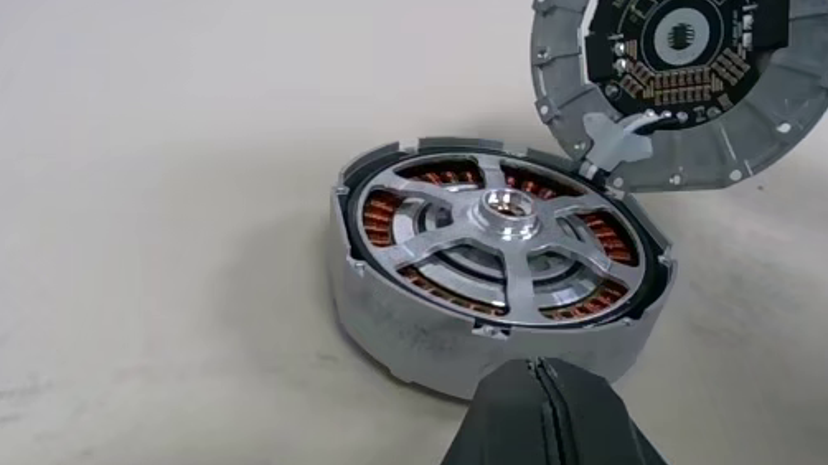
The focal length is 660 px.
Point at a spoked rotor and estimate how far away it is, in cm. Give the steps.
Position in the image: (508, 231)
Edges: (359, 203), (644, 274)
Apparent size = sqrt((644 - 359)**2 + (274 - 203)**2) = 294 px
True size ~ 7.6 cm
Distance = focal length * true size / apparent size = 660 * 7.6 / 294 = 17.1 cm
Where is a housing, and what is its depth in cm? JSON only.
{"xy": [493, 277], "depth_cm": 15.9}
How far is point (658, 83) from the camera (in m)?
0.190
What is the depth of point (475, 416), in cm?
7.8
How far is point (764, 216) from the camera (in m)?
0.266
